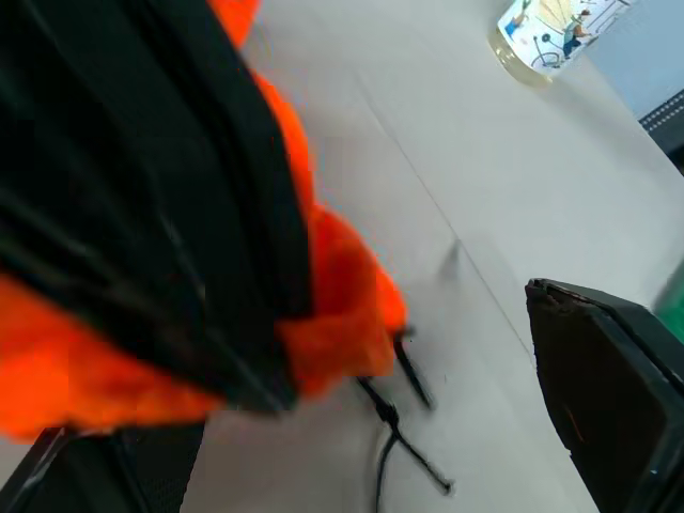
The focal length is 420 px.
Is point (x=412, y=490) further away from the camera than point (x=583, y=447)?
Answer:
yes
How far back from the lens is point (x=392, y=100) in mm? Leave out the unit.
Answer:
242
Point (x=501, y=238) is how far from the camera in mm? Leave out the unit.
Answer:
228
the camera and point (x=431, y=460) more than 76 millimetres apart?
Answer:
yes
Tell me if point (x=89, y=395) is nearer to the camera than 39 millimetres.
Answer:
no
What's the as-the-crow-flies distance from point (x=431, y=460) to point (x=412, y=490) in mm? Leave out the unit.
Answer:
13
